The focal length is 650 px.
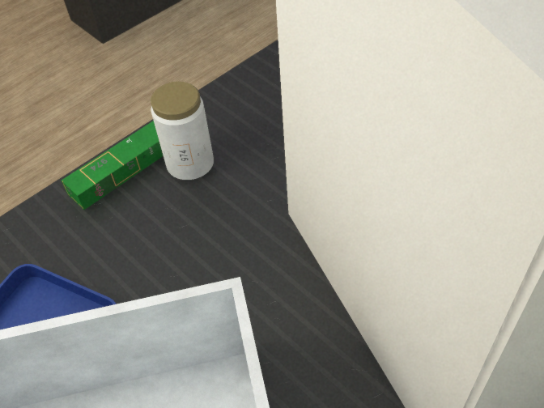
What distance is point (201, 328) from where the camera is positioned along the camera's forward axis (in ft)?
2.569

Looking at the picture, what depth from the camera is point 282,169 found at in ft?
3.487

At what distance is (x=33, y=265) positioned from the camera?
93.4 cm

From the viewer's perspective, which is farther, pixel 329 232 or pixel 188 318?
pixel 329 232

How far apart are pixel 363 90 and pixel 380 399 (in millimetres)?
426

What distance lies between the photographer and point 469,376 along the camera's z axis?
1.913 feet

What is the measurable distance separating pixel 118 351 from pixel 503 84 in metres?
0.570

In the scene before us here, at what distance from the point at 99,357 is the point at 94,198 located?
1.066 ft

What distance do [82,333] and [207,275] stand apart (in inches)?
9.60

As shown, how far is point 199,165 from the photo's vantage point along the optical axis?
1035mm

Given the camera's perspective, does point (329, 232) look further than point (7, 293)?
No

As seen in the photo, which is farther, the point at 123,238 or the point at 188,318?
the point at 123,238

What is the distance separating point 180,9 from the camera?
275.9cm

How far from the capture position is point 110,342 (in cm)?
76.1

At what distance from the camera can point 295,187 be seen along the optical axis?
90.9cm

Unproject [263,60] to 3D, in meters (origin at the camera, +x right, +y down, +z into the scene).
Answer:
(-0.016, -0.275, 1.240)

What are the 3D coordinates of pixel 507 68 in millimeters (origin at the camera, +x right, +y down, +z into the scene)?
(139, -80, 374)
